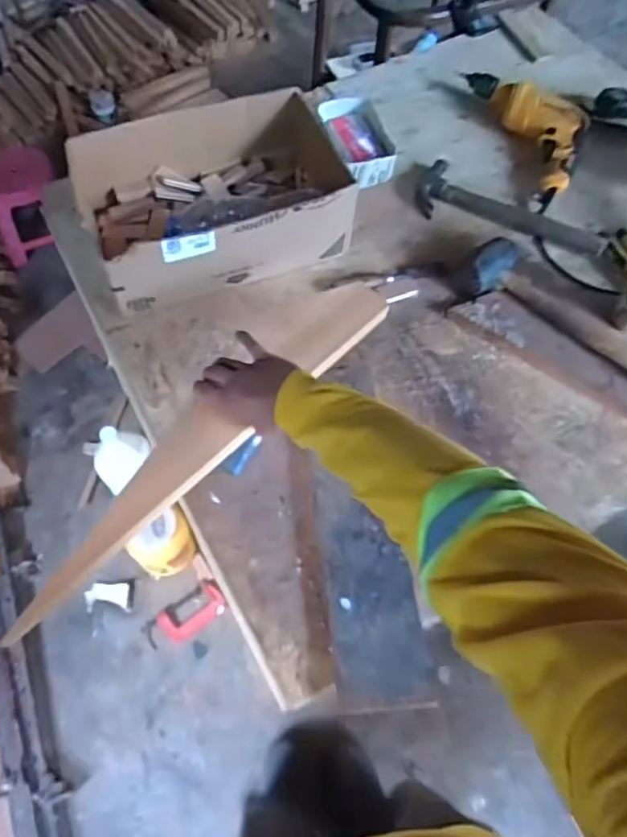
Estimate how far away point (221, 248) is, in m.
0.86
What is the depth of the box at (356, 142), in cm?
101.0
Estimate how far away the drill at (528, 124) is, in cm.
106.3
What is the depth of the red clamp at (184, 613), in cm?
147.8
